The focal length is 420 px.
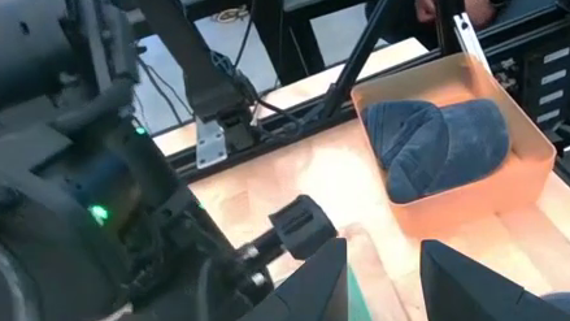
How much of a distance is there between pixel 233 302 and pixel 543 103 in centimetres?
71.9

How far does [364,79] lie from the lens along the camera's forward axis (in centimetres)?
73.6

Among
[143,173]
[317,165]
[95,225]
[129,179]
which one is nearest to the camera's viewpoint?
[95,225]

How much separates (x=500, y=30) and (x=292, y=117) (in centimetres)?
39.4

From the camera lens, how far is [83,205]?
167mm

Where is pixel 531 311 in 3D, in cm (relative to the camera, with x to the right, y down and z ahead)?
(3.9, 2.4, 6.1)

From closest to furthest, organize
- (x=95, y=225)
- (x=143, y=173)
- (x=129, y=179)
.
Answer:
(x=95, y=225), (x=129, y=179), (x=143, y=173)

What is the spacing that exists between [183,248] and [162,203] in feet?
0.091

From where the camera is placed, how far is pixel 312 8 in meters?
0.974

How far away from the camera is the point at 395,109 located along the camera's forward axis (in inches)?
21.95

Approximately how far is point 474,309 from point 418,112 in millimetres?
498

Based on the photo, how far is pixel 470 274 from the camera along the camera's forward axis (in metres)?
0.077

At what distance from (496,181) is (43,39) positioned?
39.8 cm

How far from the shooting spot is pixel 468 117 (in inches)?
20.47

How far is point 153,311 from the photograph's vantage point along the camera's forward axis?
0.223 meters

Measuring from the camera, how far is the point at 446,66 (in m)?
0.604

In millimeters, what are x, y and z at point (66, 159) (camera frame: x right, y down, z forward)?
(-87, 0, 182)

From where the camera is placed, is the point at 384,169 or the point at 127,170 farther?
the point at 384,169

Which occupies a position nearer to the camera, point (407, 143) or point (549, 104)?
point (407, 143)

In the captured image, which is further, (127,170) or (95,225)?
(127,170)

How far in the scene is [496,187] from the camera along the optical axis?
42.2cm

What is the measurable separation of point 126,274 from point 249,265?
0.103 meters

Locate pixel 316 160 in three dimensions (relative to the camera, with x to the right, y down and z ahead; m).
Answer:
(0.048, 0.000, 0.634)
